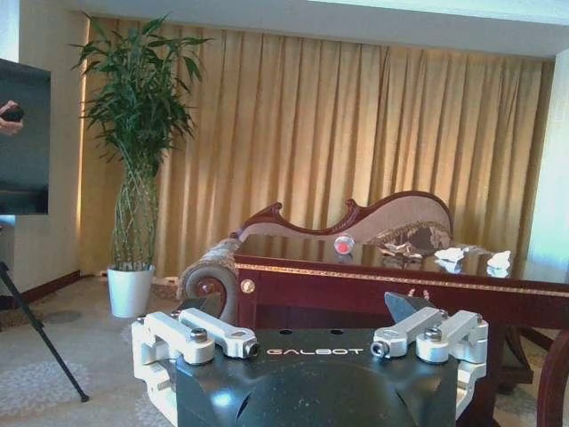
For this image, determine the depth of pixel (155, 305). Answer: In this image, the depth of pixel (155, 305) is roughly 2.760 m.
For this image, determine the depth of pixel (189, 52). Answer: In this image, the depth of pixel (189, 52) is roughly 3.092 m.
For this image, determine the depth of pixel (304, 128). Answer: In this image, the depth of pixel (304, 128) is roughly 3.175 m.
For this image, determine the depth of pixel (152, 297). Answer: In this image, the depth of pixel (152, 297) is roughly 2.932 m.
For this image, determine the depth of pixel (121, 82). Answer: In this image, the depth of pixel (121, 82) is roughly 2.345 m.
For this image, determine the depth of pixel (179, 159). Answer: In this image, the depth of pixel (179, 159) is roughly 3.182 m.
